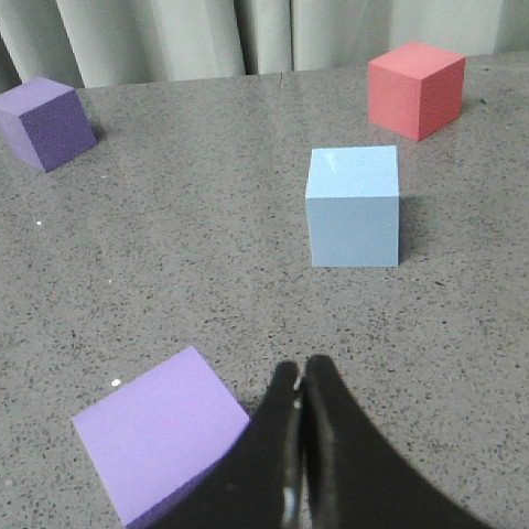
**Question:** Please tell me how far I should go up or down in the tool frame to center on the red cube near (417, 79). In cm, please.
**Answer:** 4.6 cm up

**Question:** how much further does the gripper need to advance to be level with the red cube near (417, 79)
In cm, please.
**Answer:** 38.3 cm

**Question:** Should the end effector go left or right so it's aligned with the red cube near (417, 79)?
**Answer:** right

